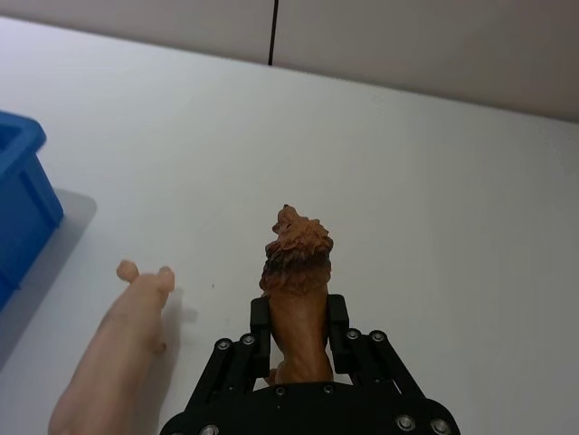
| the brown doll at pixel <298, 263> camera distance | 15.7 centimeters. |
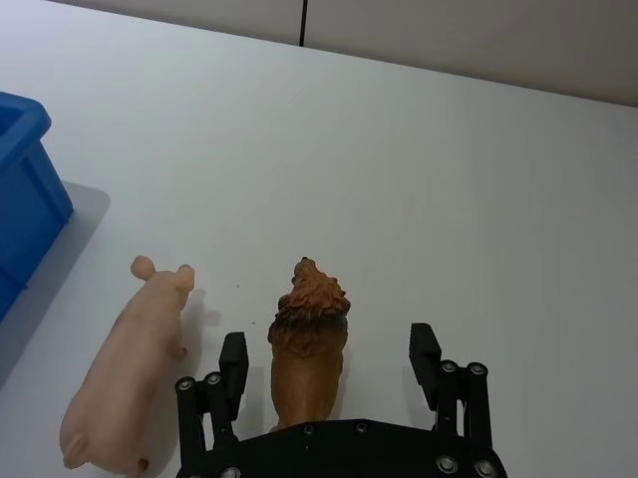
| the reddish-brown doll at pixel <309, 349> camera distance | 16.0 centimeters. |
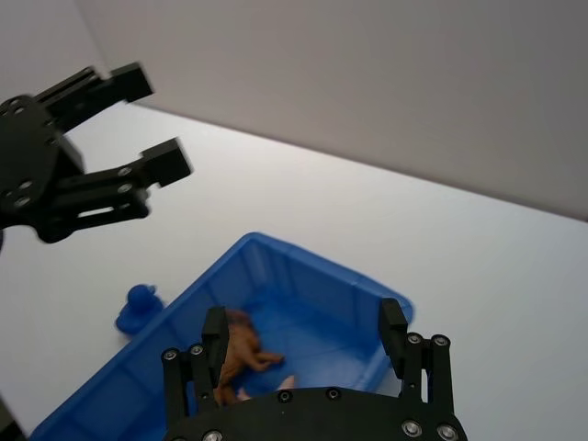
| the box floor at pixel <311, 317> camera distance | 36.4 centimeters. |
